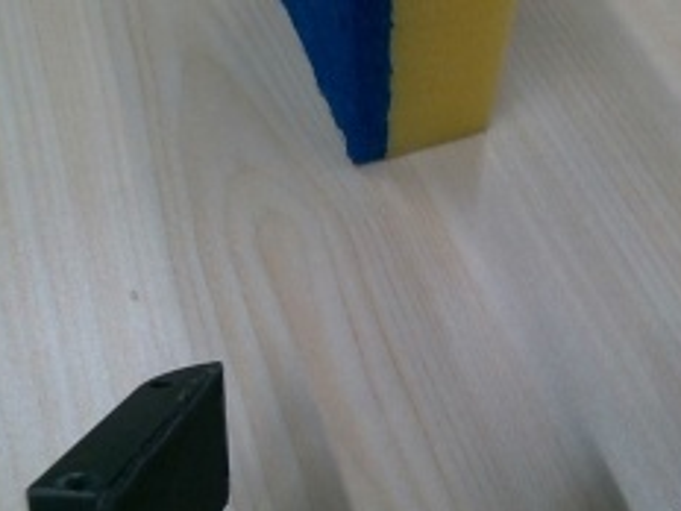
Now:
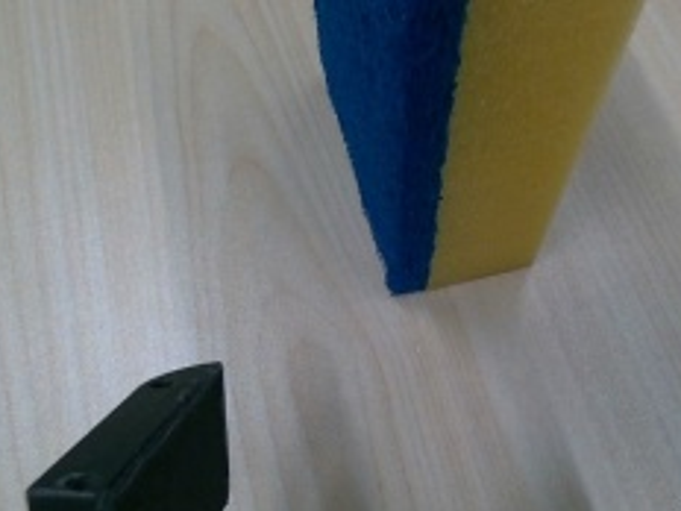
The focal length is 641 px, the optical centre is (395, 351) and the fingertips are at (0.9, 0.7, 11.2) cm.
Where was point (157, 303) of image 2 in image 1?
[120, 192]
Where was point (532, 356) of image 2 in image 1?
[499, 216]
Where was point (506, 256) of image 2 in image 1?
[460, 122]
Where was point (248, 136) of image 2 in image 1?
[198, 33]
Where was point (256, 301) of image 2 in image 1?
[219, 179]
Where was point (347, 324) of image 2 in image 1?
[311, 194]
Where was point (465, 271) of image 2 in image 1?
[422, 138]
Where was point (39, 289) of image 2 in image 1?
out of view
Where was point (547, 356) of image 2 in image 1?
[511, 212]
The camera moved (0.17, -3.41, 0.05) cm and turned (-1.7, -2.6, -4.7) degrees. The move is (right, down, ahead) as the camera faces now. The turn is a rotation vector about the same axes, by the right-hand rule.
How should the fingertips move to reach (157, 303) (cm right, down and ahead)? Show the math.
Same point in image 1: (120, 192)
Lens distortion: small
With the camera's turn undone = (120, 192) rotated by (1.7, 2.6, 4.7) degrees = (166, 154)
Shift in y = 154 - 303 = -149 px
Pixels from centre = 154 - 351 = -197 px
Depth = (focal length × move down - pixels from centre × move ahead) / shift = (641 × (-3.41) - (-197) × 0.05) / (-149) = (-2185.81 - (-9.85)) / (-149) = -2175.96 / (-149) = 14.6 cm
Right of the camera = (x - centre x) × depth / focal length = (157 - 395) × 14.6 / 641 = -5.4 cm
Down from the camera = (y - centre y) × depth / focal length = (303 - 351) × 14.6 / 641 = -1.1 cm
From the fingertips = (right, down, depth) - fingertips = (-5.4, -1.1, 14.6) - (0.9, 0.7, 11.2) = (-6.3, -1.8, 3.4) cm
Between the fingers? no
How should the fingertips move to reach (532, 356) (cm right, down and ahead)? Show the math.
Same point in image 1: (499, 216)
Lens distortion: small
With the camera's turn undone = (499, 216) rotated by (1.7, 2.6, 4.7) degrees = (542, 205)
Shift in y = 205 - 356 = -151 px
Pixels from centre = 205 - 351 = -146 px
Depth = (focal length × move down - pixels from centre × move ahead) / shift = (641 × (-3.41) - (-146) × 0.05) / (-151) = (-2185.81 - (-7.3)) / (-151) = -2178.51 / (-151) = 14.4 cm
Right of the camera = (x - centre x) × depth / focal length = (532 - 395) × 14.4 / 641 = 3.1 cm
Down from the camera = (y - centre y) × depth / focal length = (356 - 351) × 14.4 / 641 = 0.1 cm
From the fingertips = (right, down, depth) - fingertips = (3.1, 0.1, 14.4) - (0.9, 0.7, 11.2) = (2.2, -0.6, 3.2) cm
Between the fingers? no
